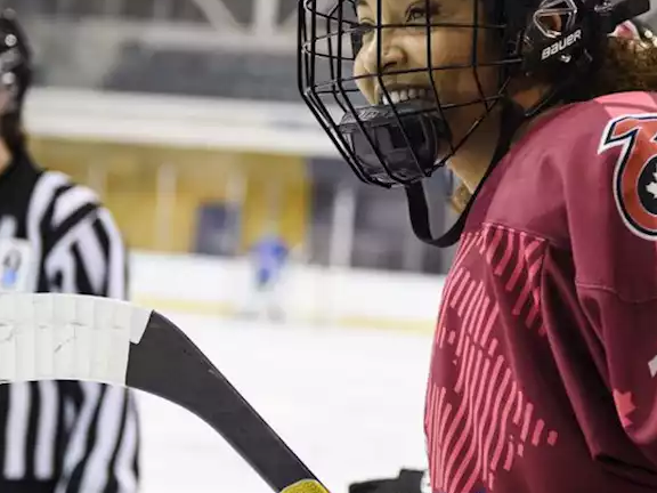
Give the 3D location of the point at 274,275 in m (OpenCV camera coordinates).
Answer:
(-0.32, 0.17, 7.39)

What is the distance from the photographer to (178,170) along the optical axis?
9355 mm

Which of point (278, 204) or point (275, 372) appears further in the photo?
point (278, 204)

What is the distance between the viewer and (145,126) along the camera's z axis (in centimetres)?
981

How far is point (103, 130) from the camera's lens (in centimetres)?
958

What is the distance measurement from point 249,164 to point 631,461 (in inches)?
336

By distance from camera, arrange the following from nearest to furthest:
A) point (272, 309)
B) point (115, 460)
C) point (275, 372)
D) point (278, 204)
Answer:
1. point (115, 460)
2. point (275, 372)
3. point (272, 309)
4. point (278, 204)

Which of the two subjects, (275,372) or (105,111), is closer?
(275,372)

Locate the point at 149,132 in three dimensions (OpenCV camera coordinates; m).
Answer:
(-1.40, -0.89, 9.73)

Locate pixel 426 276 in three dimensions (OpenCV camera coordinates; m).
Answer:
(0.55, 0.17, 6.90)

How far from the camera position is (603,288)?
0.58m

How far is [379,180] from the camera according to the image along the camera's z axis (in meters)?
0.81

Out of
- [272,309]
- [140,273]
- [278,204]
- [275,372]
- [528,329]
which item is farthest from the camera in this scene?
[278,204]

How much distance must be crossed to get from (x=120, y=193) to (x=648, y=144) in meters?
8.35

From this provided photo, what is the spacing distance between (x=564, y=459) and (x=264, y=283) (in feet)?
21.5

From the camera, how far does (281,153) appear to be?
8760mm

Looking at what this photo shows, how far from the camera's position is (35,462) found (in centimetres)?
153

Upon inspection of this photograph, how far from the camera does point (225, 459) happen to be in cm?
197

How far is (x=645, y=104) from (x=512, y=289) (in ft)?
0.39

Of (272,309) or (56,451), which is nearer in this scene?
(56,451)

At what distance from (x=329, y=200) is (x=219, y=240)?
2.45 feet

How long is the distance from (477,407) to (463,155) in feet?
0.60

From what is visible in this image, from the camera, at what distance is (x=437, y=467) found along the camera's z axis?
72 cm
